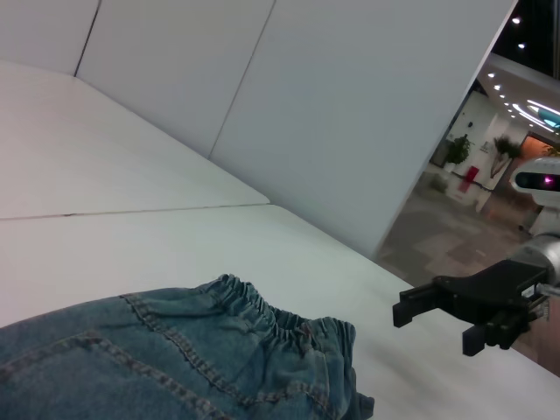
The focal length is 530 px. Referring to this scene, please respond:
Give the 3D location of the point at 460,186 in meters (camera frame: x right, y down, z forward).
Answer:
(2.211, -0.311, 6.359)

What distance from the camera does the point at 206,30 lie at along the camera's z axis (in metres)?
1.050

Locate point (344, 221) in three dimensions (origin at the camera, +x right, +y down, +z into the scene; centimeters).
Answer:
(12.7, 1.6, 95.9)

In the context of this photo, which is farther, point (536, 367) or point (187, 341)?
point (536, 367)

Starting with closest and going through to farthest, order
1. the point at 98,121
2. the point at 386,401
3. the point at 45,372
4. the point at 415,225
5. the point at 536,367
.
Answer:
1. the point at 45,372
2. the point at 386,401
3. the point at 536,367
4. the point at 98,121
5. the point at 415,225

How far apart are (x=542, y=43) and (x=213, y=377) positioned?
598.4cm

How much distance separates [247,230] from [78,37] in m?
0.678

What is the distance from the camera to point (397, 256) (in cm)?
371.0

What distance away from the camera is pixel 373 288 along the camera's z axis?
0.779 metres

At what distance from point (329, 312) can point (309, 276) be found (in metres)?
0.093

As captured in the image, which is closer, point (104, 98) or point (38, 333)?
point (38, 333)

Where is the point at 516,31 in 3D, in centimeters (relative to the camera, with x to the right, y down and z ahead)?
(243.9, -183.3, 541.7)

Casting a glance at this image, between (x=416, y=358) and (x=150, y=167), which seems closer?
(x=416, y=358)

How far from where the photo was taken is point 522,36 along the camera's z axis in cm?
542.9

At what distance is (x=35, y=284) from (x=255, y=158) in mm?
637

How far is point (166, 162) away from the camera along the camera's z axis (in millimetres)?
922

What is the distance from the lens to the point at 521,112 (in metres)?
6.072

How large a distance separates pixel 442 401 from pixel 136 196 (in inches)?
17.51

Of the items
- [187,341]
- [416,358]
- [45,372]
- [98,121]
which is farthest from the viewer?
[98,121]

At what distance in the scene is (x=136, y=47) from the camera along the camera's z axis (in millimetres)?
1134

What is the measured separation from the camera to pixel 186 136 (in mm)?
1100

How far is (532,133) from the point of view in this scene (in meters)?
6.092

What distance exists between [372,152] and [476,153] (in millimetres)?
5772
